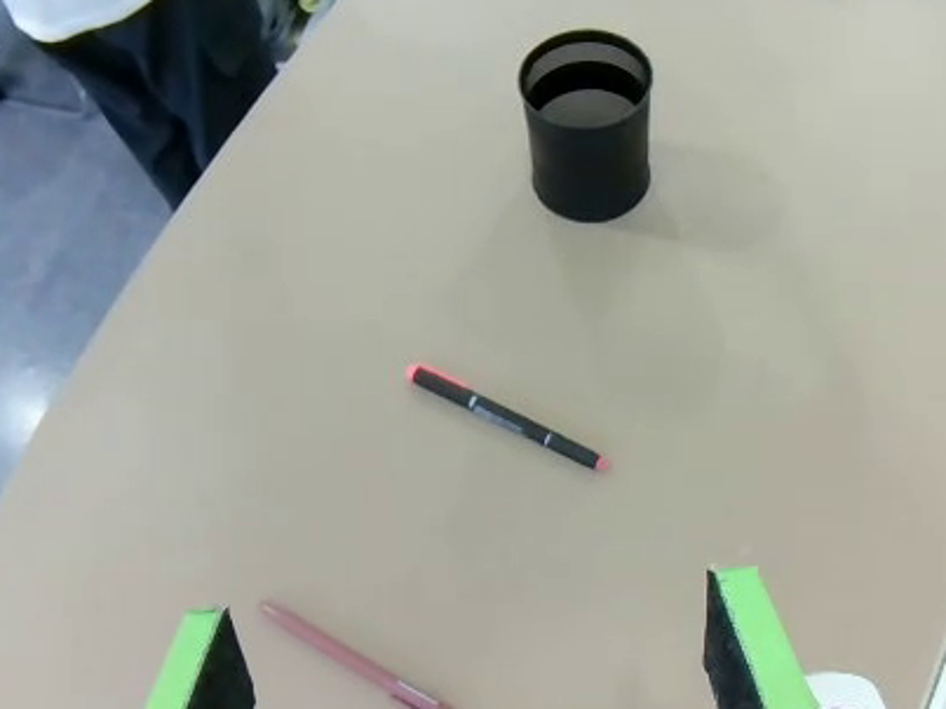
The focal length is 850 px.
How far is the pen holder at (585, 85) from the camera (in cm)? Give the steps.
Real size ~ 12.6 cm
Edge pixels: (585, 31), (585, 221)
Size in the image = 221 - 31 = 190 px
Distance from the camera = focal length * real size / size in the image = 850 * 12.6 / 190 = 56.4 cm
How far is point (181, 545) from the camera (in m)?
0.520
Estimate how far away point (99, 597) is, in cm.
51.5
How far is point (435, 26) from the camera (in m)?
0.668
